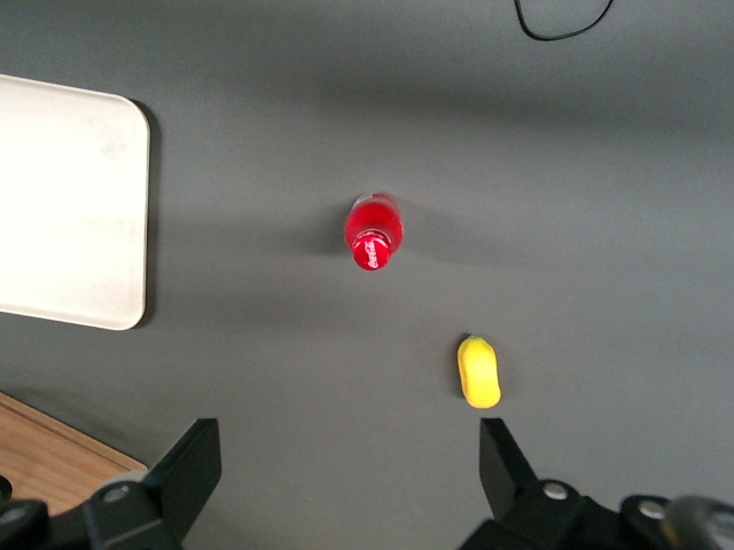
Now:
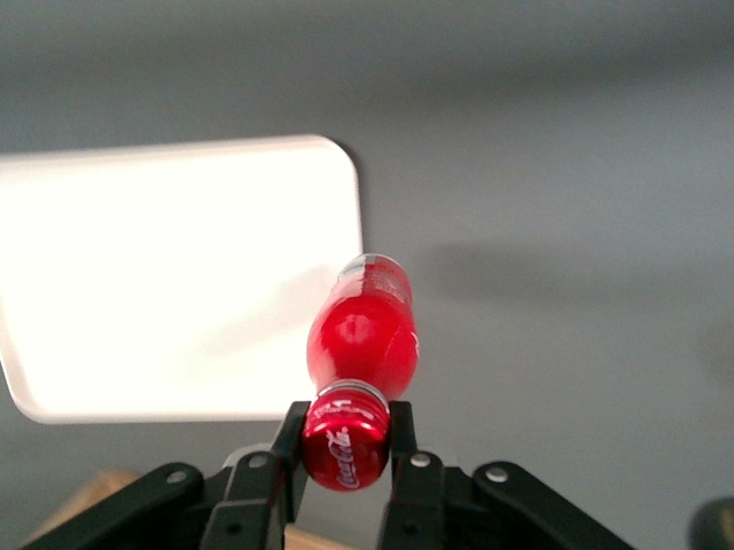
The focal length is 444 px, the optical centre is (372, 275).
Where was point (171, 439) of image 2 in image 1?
out of view
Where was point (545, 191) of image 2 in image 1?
[303, 186]
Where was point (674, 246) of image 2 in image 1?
[398, 252]
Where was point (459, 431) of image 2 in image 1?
[216, 367]
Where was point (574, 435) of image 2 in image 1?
[307, 388]
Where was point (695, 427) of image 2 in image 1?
[401, 399]
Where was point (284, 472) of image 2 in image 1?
on the gripper
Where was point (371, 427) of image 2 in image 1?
moved
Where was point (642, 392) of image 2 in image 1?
[364, 363]
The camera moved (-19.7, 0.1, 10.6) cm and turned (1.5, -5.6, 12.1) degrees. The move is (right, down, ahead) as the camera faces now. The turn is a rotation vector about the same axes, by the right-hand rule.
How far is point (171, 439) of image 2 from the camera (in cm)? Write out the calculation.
In image 1: out of view, so can't triangulate
Depth ≈ 46.9 cm
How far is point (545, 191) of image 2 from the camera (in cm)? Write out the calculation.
In image 1: (303, 186)
Lens distortion: small
Corrected for the turn = (303, 186) rotated by (-1.5, 5.6, -12.1) degrees = (331, 211)
Shift in x = 331 − 545 = -214 px
Pixels from centre = 331 − 372 = -41 px
Depth = (focal length × move right − pixels from centre × move ahead) / shift = (444 × (-19.7) − (-41) × 10.6) / (-214) = (-8746.8 − (-434.6)) / (-214) = -8312.2 / (-214) = 38.8 cm
